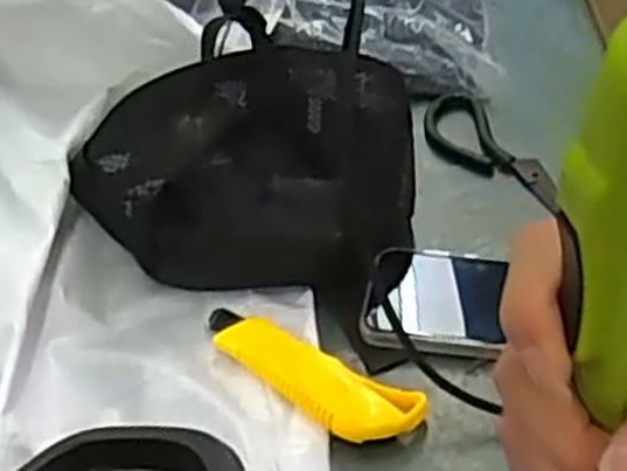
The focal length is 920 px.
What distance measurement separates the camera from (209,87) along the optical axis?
1.942ft

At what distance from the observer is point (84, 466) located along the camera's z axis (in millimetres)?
435

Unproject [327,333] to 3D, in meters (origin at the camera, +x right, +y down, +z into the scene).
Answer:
(0.009, 0.060, 0.570)

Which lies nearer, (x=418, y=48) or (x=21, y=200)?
(x=21, y=200)

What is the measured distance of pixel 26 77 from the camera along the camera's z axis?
2.478ft

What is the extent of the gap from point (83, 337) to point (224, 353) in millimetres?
90

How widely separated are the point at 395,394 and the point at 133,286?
0.20m

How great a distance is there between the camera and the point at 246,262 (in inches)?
22.71

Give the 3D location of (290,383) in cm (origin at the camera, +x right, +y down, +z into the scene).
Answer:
(-1.3, 8.4, 53.0)

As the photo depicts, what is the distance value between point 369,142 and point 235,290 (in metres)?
0.13

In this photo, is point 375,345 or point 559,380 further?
point 375,345

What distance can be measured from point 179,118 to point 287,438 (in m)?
0.23

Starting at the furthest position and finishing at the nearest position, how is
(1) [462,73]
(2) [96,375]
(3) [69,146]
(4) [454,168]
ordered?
(1) [462,73] → (4) [454,168] → (3) [69,146] → (2) [96,375]

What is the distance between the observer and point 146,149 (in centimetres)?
63.2

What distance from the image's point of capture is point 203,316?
1.924 ft

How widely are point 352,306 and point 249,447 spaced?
0.389 feet

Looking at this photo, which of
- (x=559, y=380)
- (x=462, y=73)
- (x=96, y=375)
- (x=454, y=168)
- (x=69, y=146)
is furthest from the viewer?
(x=462, y=73)

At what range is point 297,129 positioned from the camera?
618 millimetres

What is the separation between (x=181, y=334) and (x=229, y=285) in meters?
0.04

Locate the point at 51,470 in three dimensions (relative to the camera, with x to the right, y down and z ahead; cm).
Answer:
(-11.8, 10.6, 43.1)

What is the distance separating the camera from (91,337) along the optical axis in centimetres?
57.5

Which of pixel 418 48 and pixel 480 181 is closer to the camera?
pixel 480 181

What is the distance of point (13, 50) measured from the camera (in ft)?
2.36
